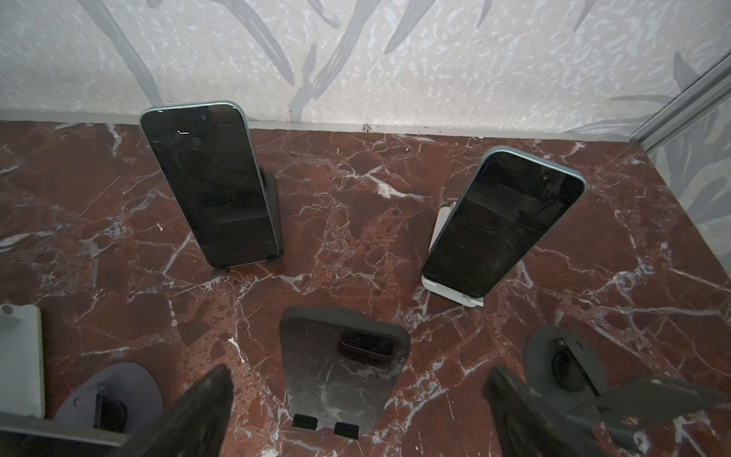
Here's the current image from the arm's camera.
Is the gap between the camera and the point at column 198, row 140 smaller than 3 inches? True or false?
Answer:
False
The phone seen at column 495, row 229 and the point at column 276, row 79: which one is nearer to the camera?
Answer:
The phone seen at column 495, row 229
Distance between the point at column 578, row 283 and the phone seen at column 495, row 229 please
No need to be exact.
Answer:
7 inches
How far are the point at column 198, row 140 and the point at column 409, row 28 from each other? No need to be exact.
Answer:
11 inches
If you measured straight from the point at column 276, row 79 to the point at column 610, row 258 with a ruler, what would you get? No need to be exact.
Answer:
20 inches
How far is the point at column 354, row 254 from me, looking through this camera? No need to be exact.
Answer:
12 inches
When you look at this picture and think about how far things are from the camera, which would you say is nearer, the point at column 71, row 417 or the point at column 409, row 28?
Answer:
The point at column 71, row 417
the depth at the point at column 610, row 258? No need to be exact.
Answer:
13 inches
